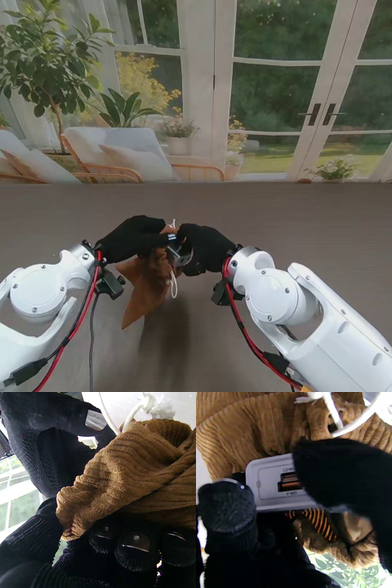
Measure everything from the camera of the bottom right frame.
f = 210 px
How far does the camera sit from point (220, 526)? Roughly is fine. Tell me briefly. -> The range from the camera to point (220, 526) is 3 in.
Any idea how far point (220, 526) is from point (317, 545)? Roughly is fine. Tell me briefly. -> Taking depth into account, point (220, 526) and point (317, 545) are 3 in apart.
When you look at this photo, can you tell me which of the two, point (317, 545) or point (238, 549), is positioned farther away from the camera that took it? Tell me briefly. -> Measured from the camera, the farther of point (317, 545) and point (238, 549) is point (317, 545).
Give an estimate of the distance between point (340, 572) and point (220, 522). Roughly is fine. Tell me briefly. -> The distance separating point (340, 572) and point (220, 522) is roughly 25 in.
